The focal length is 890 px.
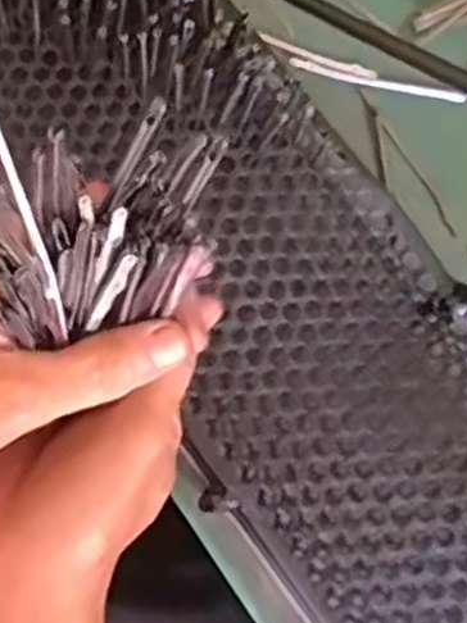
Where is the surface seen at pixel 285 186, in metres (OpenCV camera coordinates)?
(0.024, -0.058, 0.411)

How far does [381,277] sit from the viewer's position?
0.427 metres

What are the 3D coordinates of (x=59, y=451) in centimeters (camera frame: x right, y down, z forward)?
(-6.0, 4.7, 31.1)

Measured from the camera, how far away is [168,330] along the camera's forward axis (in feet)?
0.941

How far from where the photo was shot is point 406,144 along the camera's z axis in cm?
51.5

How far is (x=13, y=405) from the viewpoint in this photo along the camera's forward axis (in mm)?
274

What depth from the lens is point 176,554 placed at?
1.713ft

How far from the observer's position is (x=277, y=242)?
41.1 centimetres

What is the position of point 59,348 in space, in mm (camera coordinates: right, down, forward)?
(-54, 11, 279)

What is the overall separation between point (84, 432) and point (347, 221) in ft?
0.573

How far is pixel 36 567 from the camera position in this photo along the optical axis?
0.989 feet

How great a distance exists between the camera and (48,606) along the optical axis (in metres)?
0.301

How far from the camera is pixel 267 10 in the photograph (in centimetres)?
51.6
